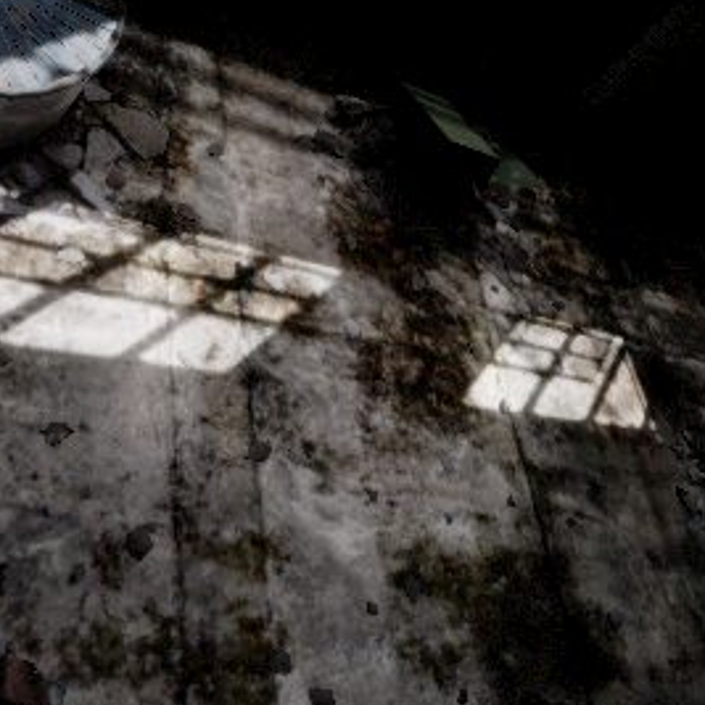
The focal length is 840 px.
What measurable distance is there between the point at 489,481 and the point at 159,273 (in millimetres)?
3283

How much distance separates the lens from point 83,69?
5832 millimetres

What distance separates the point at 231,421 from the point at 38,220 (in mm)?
1967

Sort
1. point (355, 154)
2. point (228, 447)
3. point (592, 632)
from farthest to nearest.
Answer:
point (355, 154) > point (592, 632) > point (228, 447)

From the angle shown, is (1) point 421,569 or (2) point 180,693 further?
(1) point 421,569

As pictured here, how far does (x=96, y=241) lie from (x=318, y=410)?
208cm

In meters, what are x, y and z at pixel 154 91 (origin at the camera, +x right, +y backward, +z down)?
(-1.71, -7.50, -2.32)

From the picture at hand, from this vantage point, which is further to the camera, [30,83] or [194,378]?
[194,378]

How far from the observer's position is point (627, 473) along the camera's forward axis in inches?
338

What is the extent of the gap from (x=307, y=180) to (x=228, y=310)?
74.2 inches

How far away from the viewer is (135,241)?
6.62 metres

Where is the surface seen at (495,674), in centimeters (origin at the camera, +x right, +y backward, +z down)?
(110, -652, 238)

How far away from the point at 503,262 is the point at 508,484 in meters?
2.72

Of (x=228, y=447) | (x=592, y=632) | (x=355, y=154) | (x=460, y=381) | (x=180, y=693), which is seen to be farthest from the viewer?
(x=355, y=154)

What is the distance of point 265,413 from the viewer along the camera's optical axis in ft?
21.4

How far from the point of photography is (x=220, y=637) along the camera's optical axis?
555 cm

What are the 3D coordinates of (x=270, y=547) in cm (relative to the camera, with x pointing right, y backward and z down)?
(-51, -602, 129)

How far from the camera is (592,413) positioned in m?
8.78

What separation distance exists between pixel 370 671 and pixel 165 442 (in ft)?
6.80

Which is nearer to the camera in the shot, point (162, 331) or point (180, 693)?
point (180, 693)

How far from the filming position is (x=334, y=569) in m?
6.21

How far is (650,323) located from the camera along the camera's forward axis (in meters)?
10.4

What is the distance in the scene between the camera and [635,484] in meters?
8.59
